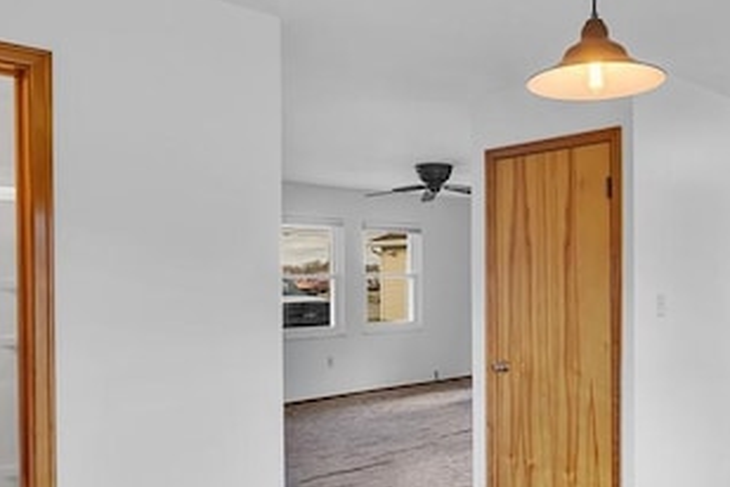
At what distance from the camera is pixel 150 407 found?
2.57m

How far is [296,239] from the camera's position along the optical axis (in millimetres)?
8523

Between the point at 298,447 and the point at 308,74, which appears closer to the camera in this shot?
the point at 308,74

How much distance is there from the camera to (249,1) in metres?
2.78

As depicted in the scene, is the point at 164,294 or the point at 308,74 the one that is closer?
the point at 164,294

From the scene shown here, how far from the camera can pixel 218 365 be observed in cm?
272

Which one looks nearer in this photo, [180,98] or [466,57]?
[180,98]

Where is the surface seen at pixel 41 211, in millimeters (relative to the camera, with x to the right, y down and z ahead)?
(-930, -88, 2409)

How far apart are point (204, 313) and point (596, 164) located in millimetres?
1969

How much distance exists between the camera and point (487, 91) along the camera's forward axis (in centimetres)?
397

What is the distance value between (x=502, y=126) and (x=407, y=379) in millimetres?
5624

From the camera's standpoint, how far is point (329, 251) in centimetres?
861

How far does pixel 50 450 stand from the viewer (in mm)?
2385

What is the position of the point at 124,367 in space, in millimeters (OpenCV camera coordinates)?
(-743, 398, 2524)

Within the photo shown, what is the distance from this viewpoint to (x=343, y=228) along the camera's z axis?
28.3 ft

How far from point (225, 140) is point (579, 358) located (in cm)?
198

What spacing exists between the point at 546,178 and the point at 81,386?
2.36 metres

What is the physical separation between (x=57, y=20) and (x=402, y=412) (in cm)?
569

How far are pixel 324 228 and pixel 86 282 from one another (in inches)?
239

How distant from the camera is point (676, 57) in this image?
3.25m

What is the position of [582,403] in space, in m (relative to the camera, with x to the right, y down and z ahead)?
(1.08, 0.79, 3.59)

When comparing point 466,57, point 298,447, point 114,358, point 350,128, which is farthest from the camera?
point 298,447

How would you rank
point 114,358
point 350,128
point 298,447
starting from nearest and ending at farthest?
point 114,358 < point 350,128 < point 298,447
